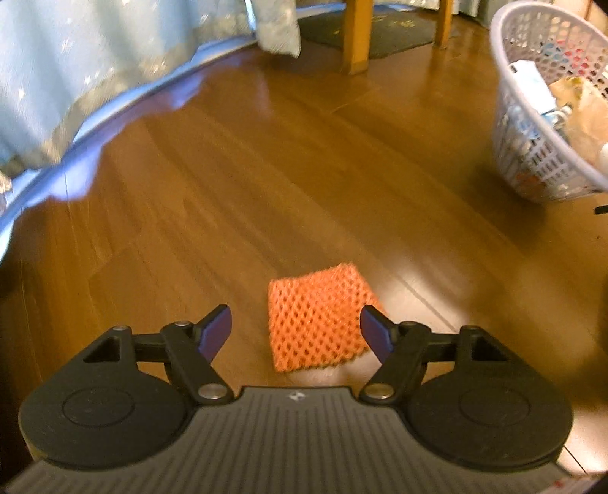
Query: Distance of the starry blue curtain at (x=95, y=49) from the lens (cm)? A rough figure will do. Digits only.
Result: 36
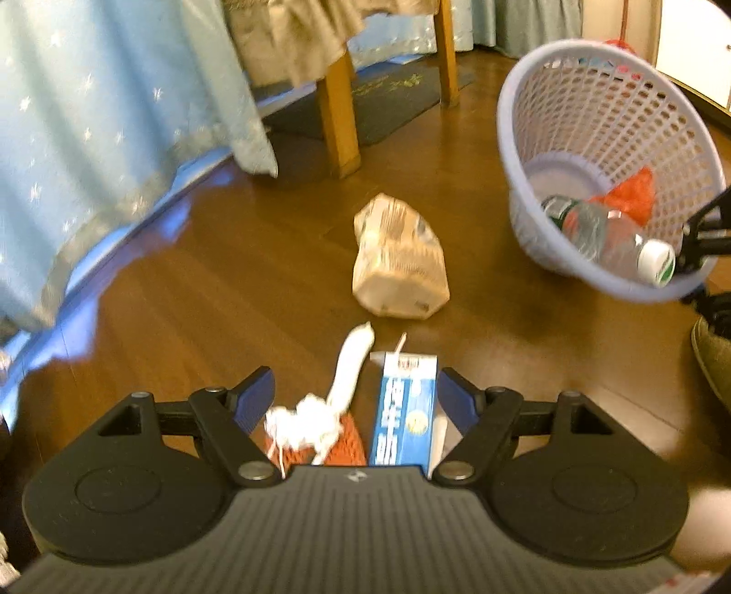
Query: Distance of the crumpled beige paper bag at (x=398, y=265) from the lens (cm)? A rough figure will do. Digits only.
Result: 32
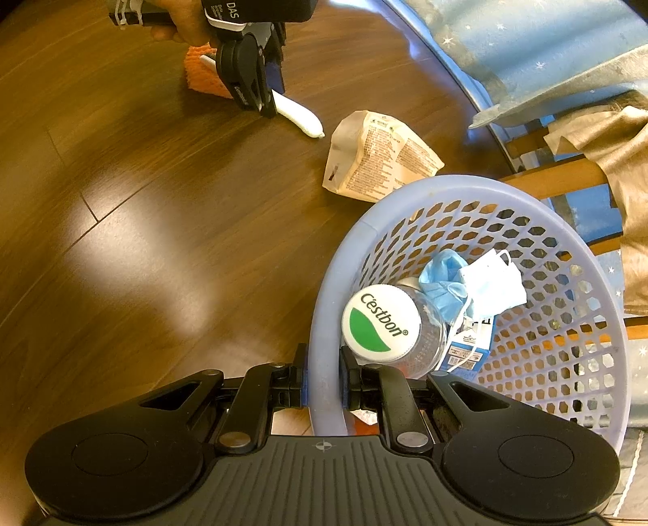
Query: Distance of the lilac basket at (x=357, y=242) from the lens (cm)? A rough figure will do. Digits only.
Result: 12
